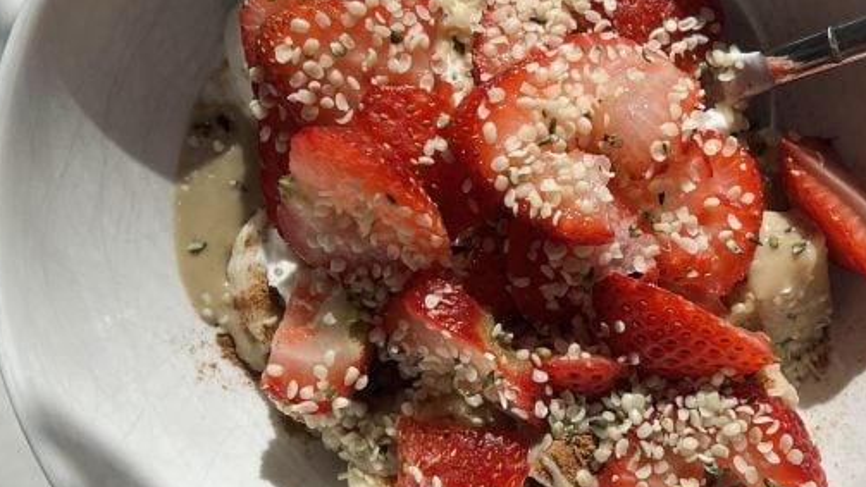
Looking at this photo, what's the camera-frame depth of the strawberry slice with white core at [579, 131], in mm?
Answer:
around 334 millimeters
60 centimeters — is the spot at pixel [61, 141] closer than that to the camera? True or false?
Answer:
true
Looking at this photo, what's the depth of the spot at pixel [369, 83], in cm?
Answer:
around 33.6 centimeters
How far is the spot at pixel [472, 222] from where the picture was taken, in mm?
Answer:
around 343 millimeters
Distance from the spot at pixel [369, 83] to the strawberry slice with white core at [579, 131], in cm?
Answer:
around 3.4 centimeters
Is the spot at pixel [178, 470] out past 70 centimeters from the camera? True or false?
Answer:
false
